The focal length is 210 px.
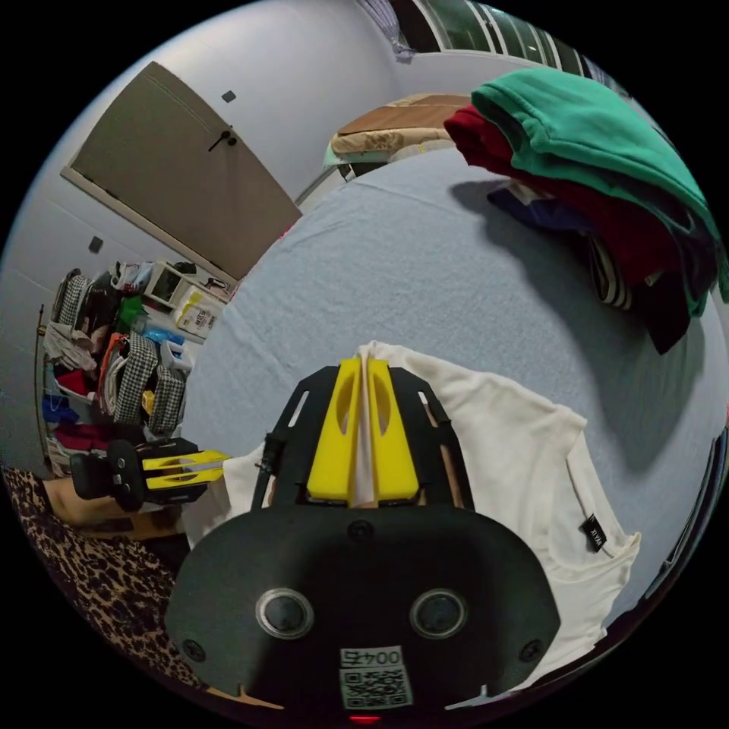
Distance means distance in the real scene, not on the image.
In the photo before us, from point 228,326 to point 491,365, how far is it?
0.38 meters

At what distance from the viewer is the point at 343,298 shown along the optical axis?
0.791 feet

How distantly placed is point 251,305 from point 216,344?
0.10 m

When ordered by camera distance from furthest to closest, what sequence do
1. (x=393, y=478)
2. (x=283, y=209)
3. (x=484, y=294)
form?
(x=283, y=209) > (x=484, y=294) > (x=393, y=478)

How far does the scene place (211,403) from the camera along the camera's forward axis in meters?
0.29

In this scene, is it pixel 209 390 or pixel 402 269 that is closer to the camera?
pixel 402 269

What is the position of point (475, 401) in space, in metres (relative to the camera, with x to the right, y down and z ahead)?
(0.093, 0.026, 0.164)

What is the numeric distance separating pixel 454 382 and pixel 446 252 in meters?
0.15

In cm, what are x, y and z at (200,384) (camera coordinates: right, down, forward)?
(-29.2, 2.4, 30.8)

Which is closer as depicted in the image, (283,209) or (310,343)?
(310,343)

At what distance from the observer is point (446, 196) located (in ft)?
0.76

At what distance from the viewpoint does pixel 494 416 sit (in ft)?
0.52

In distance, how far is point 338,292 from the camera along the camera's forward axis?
0.806 feet

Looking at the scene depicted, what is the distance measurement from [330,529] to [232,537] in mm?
28

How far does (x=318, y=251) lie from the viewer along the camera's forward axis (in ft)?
0.90

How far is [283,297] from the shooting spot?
276 mm

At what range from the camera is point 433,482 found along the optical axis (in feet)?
0.20

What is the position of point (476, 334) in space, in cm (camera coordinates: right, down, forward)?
(10.5, -3.4, 18.4)

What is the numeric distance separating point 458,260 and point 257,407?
0.30 m

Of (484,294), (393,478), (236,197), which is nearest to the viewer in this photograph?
(393,478)

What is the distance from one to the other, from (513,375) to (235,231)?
6.631 feet

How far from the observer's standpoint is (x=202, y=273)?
1359 millimetres
